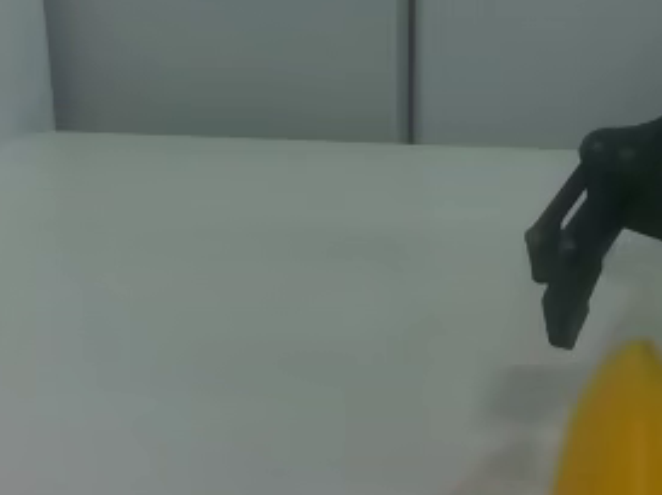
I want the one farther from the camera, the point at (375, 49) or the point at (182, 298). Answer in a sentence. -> The farther one is the point at (375, 49).
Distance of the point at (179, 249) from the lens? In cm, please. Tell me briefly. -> Estimated at 73.6cm.
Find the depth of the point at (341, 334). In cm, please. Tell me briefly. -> About 62.5cm from the camera.
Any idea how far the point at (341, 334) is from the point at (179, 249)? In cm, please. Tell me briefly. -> Around 14.1cm, point to point.
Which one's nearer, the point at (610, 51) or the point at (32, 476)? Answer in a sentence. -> I'd say the point at (32, 476).
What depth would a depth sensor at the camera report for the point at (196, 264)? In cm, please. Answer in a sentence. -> I'd say 71.1cm.
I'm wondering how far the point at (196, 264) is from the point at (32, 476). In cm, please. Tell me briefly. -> About 22.0cm, straight-line.
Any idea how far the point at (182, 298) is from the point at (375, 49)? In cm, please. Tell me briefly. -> 32.9cm or so.
